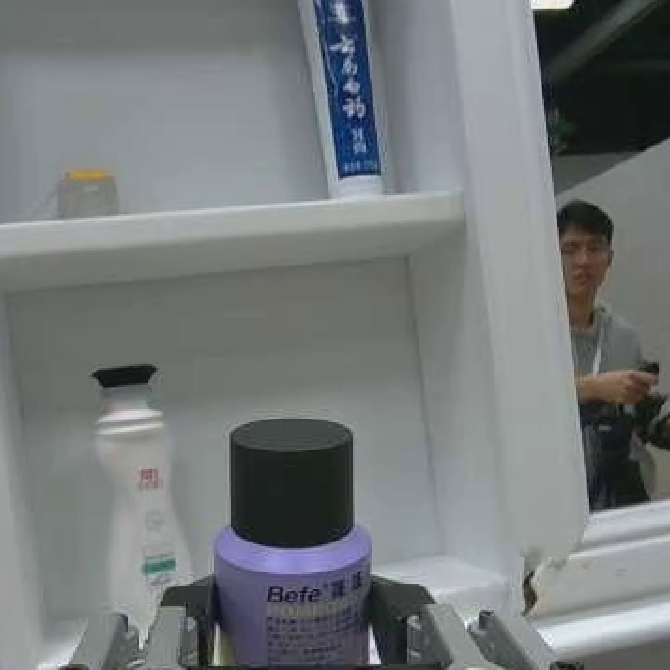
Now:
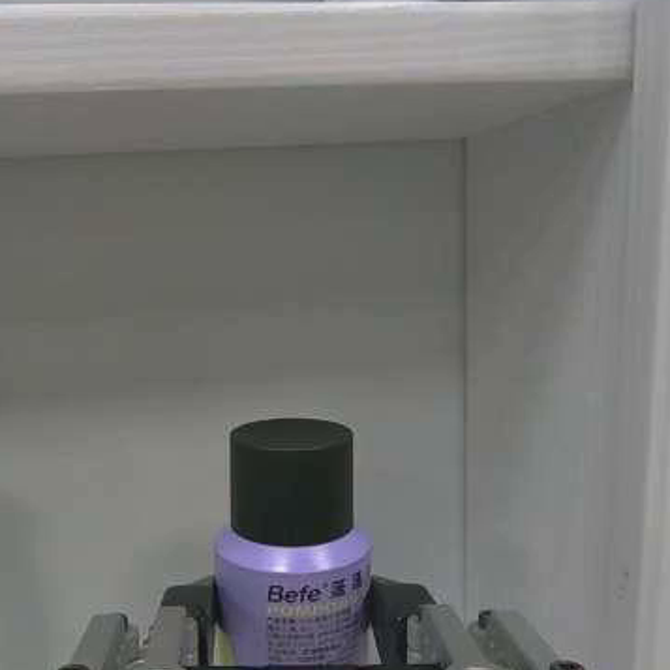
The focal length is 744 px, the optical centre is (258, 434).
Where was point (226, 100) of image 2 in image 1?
[297, 238]
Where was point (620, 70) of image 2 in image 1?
[462, 217]
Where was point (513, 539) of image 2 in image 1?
[455, 457]
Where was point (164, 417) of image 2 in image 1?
[259, 408]
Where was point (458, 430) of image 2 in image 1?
[423, 412]
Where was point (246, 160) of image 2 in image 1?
[297, 272]
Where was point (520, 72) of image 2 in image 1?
[420, 220]
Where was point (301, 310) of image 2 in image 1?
[329, 348]
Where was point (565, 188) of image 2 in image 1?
[453, 270]
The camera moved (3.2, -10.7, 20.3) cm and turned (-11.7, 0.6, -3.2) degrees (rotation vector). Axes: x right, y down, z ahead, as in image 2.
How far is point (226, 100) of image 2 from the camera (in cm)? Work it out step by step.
Match in image 1: (297, 238)
Lens distortion: small
With the camera's turn undone = (297, 238) rotated by (11.7, -0.6, 3.2) degrees = (308, 67)
Disparity in x = 308 - 226 = 82 px
Pixels from centre = 308 - 258 = 50 px
Depth = (focal length × move right - pixels from centre × move ahead) / disparity = (744 × 3.2 - 50 × 20.3) / 82 = (2380.8 - 1015) / 82 = 1365.8 / 82 = 16.7 cm
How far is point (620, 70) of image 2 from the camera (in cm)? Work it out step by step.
Match in image 1: (462, 217)
Lens distortion: small
With the camera's turn undone = (462, 217) rotated by (11.7, -0.6, 3.2) degrees = (488, 53)
Disparity in x = 488 - 620 = -132 px
Pixels from centre = 488 - 258 = 230 px
Depth = (focal length × move right - pixels from centre × move ahead) / disparity = (744 × 3.2 - 230 × 20.3) / (-132) = (2380.8 - 4669) / (-132) = -2288.2 / (-132) = 17.3 cm
